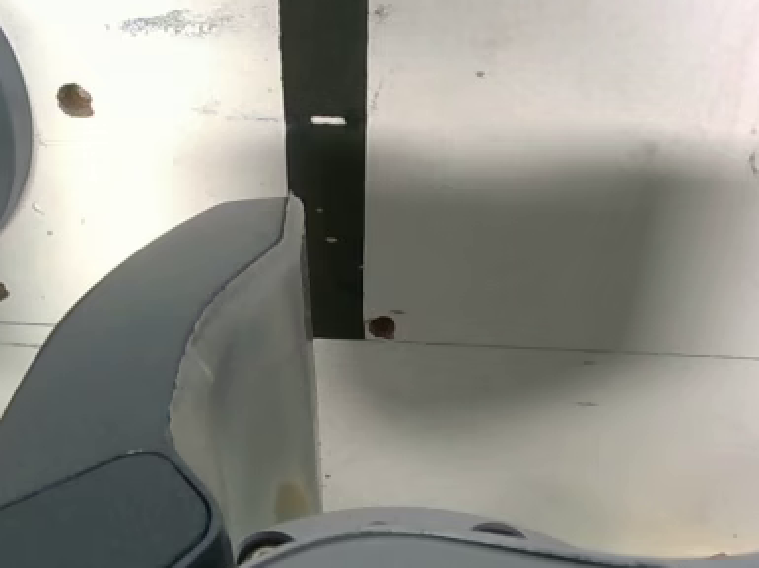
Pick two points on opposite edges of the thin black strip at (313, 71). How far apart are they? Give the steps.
Actual size ≈ 1.9 cm
Opposite edges: (282, 71), (365, 71)
Apparent size = 365 - 282 = 83 px
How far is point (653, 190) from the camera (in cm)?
19.0
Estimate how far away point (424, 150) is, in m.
0.189
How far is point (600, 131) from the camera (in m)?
0.183
